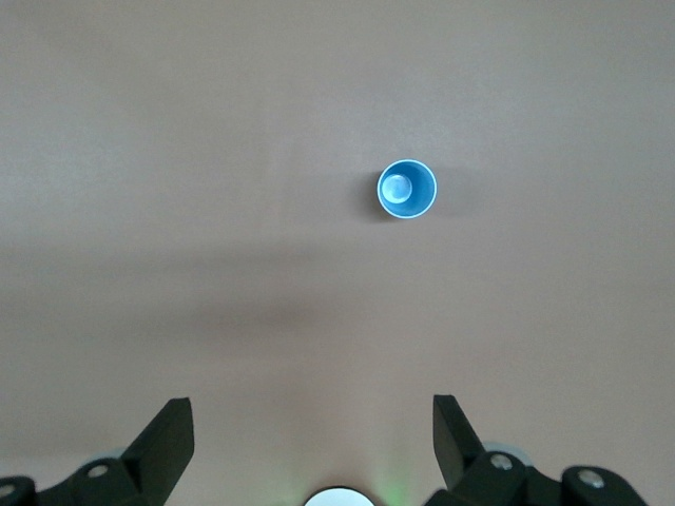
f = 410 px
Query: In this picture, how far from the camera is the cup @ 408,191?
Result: 64 cm from the camera.
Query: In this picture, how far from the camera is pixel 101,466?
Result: 11 cm from the camera.
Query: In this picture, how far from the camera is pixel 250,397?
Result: 72 cm from the camera.
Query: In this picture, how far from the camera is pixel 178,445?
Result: 14 cm from the camera.
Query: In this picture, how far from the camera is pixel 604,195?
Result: 65 cm from the camera.
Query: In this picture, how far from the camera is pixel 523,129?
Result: 63 cm from the camera.
